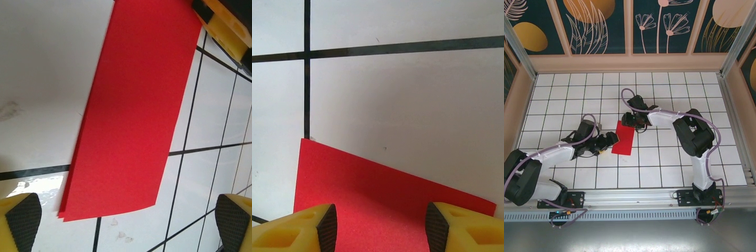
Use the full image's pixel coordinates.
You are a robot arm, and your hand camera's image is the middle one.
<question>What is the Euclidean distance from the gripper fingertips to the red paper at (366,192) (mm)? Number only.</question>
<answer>16</answer>
